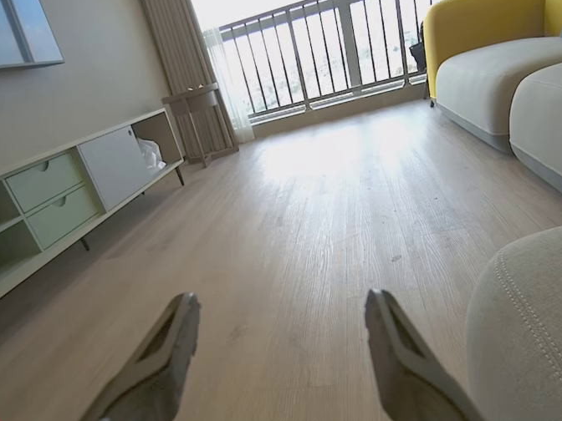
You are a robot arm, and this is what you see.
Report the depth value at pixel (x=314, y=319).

Approximately 0.96 m.

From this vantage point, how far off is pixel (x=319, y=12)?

It's about 3.22 m away.

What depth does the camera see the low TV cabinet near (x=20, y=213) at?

1.37 m from the camera.

